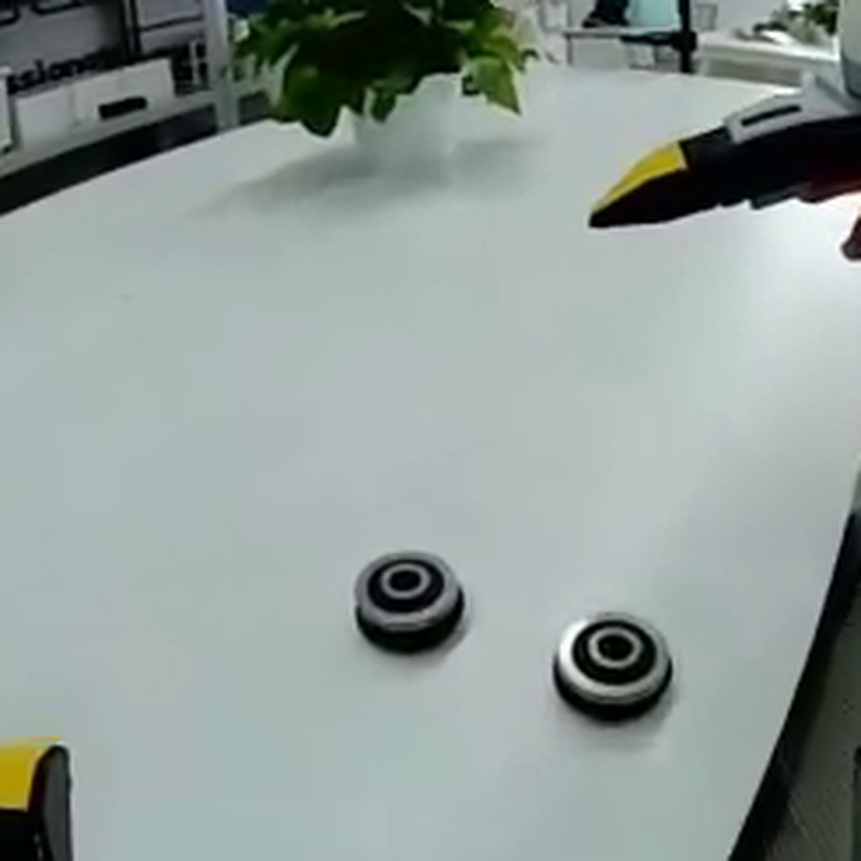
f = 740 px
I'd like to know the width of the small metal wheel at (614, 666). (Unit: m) Probably around 0.04 m.
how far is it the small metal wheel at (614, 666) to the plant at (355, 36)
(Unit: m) Looks like 0.79 m.
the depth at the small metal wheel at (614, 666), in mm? About 252 mm from the camera.
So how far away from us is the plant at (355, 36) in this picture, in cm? About 79 cm.
